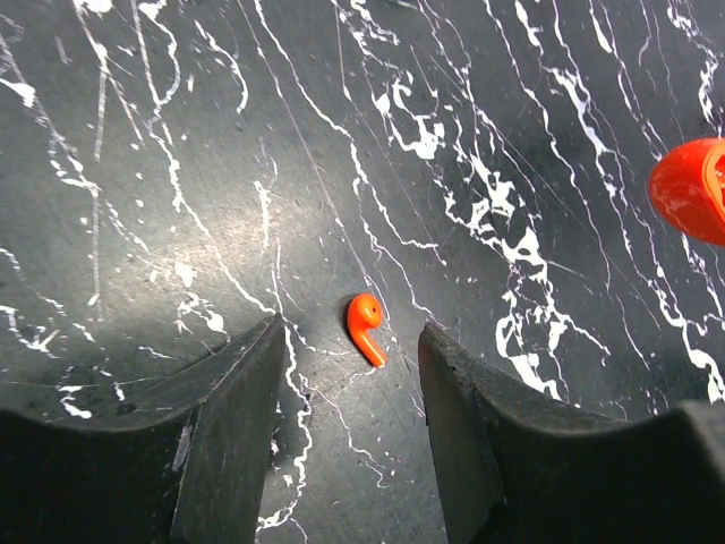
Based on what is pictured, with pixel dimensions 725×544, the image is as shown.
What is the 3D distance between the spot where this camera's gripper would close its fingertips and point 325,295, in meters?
0.046

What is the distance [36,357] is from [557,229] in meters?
0.260

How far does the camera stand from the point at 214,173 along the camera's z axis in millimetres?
179

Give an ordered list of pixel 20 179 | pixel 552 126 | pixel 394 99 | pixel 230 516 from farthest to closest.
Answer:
pixel 552 126 > pixel 394 99 > pixel 20 179 > pixel 230 516

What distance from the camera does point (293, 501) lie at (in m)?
0.177

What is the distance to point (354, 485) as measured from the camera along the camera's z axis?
18.9 cm

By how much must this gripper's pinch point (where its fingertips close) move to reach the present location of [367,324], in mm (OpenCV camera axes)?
(8, 2, 41)

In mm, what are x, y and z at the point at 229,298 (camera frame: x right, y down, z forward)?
(-49, 9, 176)

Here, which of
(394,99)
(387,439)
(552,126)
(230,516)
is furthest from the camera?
(552,126)

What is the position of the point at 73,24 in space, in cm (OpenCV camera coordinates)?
(-10.4, -9.3, 16.2)

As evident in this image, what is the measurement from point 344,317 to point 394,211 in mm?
57

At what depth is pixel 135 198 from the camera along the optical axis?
0.165 m

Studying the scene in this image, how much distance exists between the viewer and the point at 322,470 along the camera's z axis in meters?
0.184

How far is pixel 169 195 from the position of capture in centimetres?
17.0

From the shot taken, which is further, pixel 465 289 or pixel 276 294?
pixel 465 289

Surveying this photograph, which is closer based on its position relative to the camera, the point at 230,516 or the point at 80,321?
the point at 230,516

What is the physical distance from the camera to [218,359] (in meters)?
0.105

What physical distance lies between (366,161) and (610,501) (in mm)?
184

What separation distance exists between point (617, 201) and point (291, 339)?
0.779 feet

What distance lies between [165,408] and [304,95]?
0.532 ft

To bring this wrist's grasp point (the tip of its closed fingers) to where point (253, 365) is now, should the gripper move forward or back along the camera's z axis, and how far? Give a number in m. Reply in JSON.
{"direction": "back", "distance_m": 0.043}

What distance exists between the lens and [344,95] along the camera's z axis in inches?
8.23

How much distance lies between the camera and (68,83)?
0.523ft

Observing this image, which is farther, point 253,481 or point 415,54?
point 415,54

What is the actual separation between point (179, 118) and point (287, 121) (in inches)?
1.76

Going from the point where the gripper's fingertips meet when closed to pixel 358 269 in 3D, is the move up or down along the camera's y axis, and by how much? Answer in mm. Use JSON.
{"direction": "up", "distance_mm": 22}

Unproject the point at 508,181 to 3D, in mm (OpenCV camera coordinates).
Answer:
(86, -52, 248)
